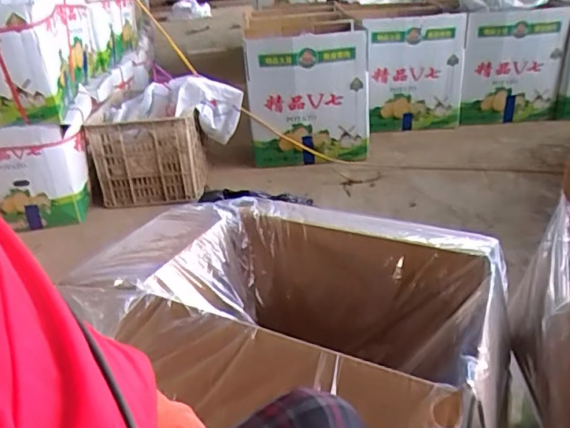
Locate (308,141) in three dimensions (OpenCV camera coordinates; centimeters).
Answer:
(8.7, -27.2, 194.6)

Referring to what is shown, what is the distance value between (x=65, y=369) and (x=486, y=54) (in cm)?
214.0

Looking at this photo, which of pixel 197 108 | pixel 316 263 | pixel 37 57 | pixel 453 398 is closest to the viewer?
pixel 453 398

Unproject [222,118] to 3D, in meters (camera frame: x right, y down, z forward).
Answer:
(-0.221, -0.338, 1.844)

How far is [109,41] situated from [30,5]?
934mm

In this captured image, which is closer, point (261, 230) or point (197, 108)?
point (261, 230)

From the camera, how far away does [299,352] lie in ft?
1.971

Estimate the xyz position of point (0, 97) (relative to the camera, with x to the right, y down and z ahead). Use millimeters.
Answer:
(-816, -333, 1497)

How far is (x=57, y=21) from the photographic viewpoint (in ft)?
5.652

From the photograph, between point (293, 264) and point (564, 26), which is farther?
point (564, 26)

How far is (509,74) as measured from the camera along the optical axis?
2189mm

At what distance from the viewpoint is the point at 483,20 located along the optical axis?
1905 millimetres

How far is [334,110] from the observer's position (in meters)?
1.873

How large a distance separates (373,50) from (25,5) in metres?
1.211

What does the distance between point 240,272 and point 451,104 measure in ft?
5.871

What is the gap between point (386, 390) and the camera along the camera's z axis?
54.8cm

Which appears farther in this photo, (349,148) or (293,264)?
(349,148)

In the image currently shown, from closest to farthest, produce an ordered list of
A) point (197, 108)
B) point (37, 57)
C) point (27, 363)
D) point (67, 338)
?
point (27, 363) < point (67, 338) < point (37, 57) < point (197, 108)

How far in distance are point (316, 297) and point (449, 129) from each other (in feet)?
5.066

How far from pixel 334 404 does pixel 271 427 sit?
0.056 m

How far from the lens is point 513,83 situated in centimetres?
225.0

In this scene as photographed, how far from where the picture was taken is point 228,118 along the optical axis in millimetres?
1867

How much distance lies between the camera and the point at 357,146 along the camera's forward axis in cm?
198.9
